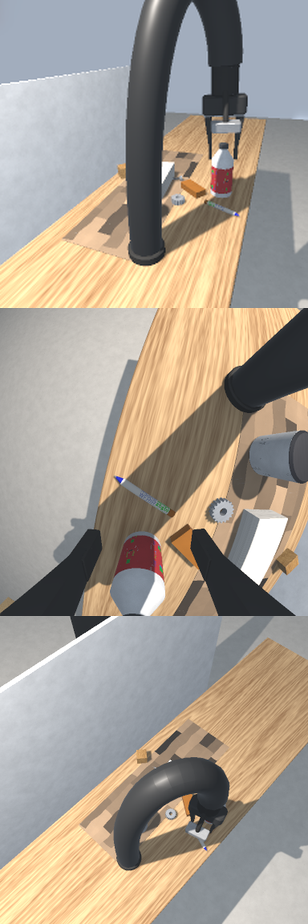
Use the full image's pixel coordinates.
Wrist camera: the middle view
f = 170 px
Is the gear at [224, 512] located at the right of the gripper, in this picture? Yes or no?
Yes
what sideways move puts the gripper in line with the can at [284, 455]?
Right 18.1 cm
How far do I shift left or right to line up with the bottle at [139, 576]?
Left 0.8 cm
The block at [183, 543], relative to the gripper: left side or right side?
Right
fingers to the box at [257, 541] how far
Approx. 23.6 cm
